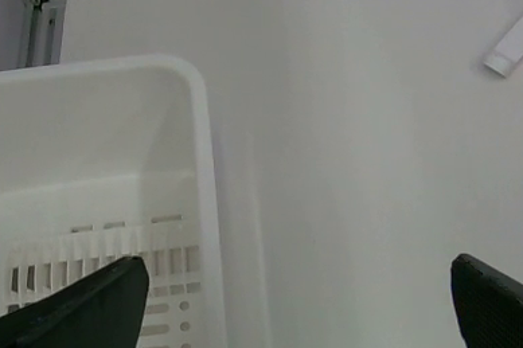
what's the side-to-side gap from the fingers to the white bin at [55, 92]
183 mm left
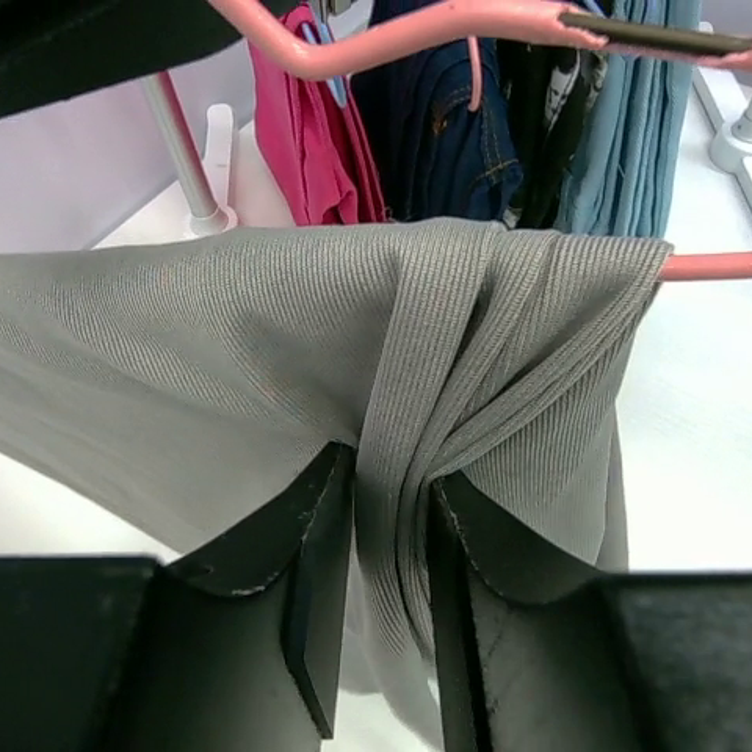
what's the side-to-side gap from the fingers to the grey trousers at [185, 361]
42 mm left
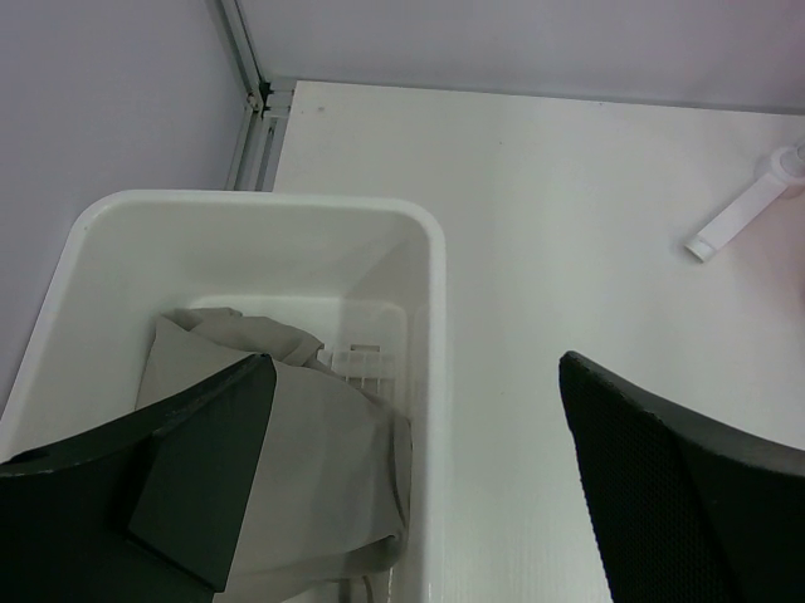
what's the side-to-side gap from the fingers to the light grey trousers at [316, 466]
69 mm left
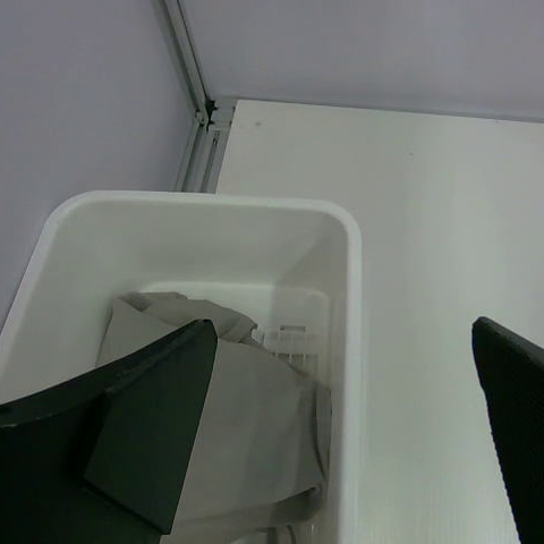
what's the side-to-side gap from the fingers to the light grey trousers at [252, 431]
73 mm left
